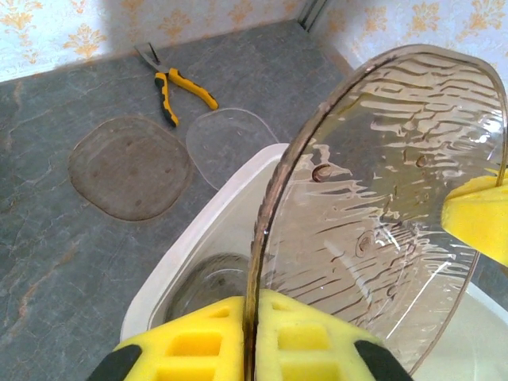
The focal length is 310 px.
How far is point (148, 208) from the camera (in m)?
0.41
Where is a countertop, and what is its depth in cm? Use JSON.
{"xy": [48, 262], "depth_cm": 34.4}
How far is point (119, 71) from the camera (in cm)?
47.7
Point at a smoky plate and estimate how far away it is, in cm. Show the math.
Position in the image: (132, 167)
Edge pixels: (86, 135), (175, 200)
Span in pixels = √((175 - 86)² + (200 - 135)²) = 110 px
Physical span ≈ 14.7 cm
Distance from the camera = focal length · physical span / span in pixels = 310 · 14.7 / 110 = 41.4 cm
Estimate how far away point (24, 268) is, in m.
0.33
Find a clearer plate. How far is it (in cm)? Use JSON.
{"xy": [230, 143], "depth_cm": 49.1}
